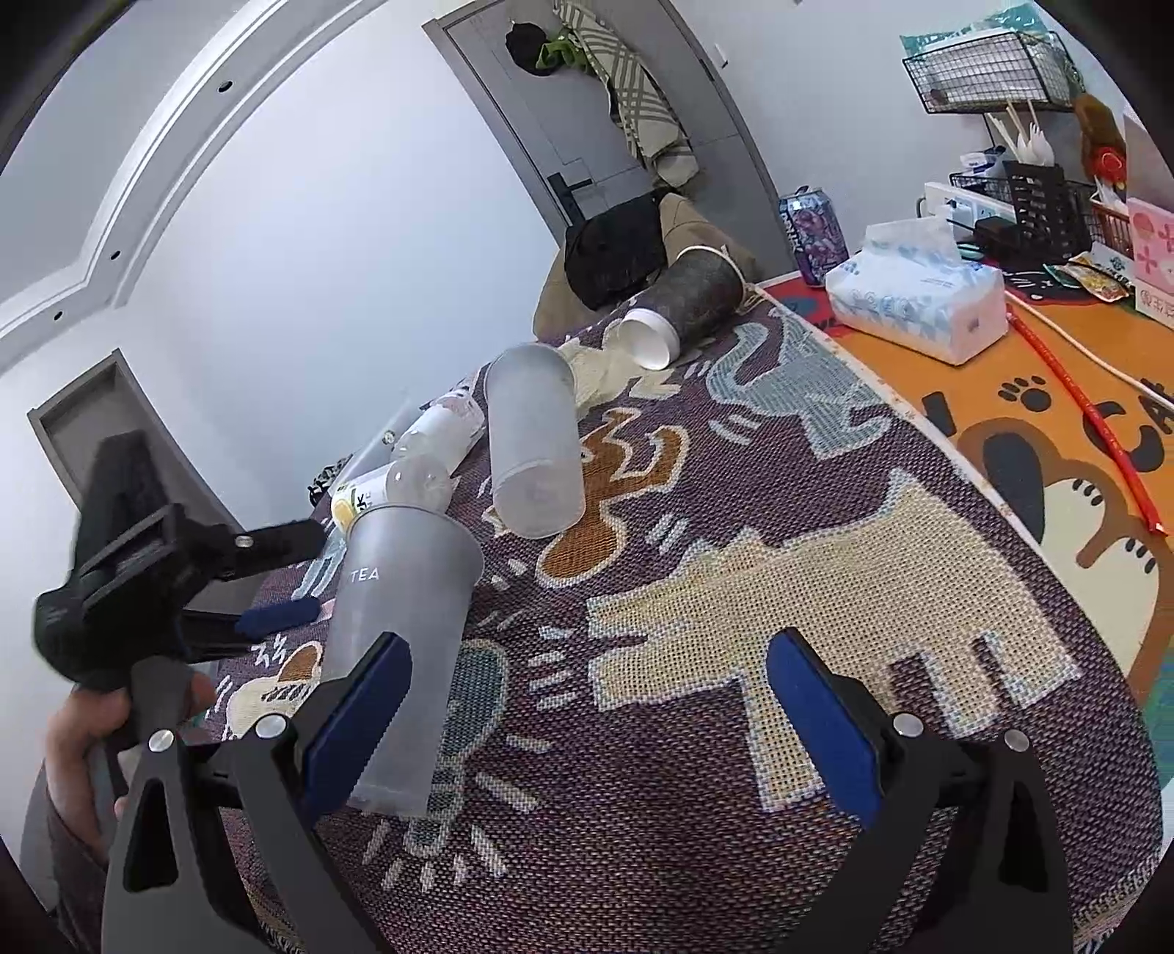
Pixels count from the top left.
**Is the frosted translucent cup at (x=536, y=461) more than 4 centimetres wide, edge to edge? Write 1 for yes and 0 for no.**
1

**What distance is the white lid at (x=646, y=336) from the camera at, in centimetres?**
roughly 39.6 centimetres

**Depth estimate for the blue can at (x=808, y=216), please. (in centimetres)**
roughly 36.3 centimetres

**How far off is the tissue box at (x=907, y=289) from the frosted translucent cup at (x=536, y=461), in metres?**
roughly 0.287 metres

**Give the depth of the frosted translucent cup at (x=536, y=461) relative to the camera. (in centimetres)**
roughly 26.1 centimetres

